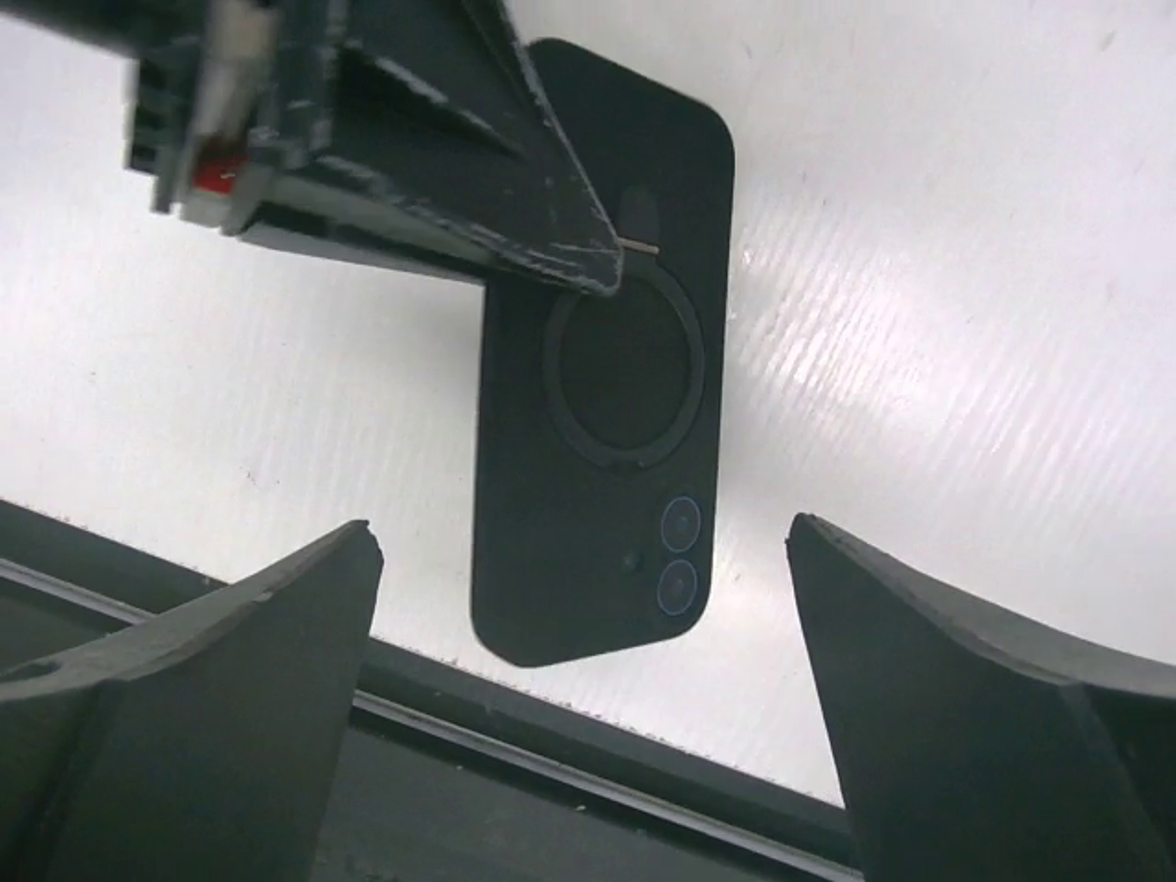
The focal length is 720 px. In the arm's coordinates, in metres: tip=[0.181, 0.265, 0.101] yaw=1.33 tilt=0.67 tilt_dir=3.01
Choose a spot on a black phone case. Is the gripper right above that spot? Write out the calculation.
Black phone case: pixel (601, 390)
Spot straight below the gripper: (596, 493)
Error right in the image ~ 0.001 m
Error up in the image ~ 0.025 m
Image right, in the arm's axes = (cos(yaw), sin(yaw)) = (cos(1.33), sin(1.33)) = (0.238, 0.971)
Image up, in the arm's axes = (-sin(yaw), cos(yaw)) = (-0.971, 0.238)
Move = error right * image right + error up * image up = 0.001 * (0.238, 0.971) + 0.025 * (-0.971, 0.238) = (-0.024, 0.007) m
Target = tip + move = (0.181, 0.265) + (-0.024, 0.007) = (0.157, 0.272) m
Length of the move = sqrt((-0.024)**2 + 0.007**2) = 0.025 m
Lined up (within 0.02 m)? 0.025 >= 0.02, so no
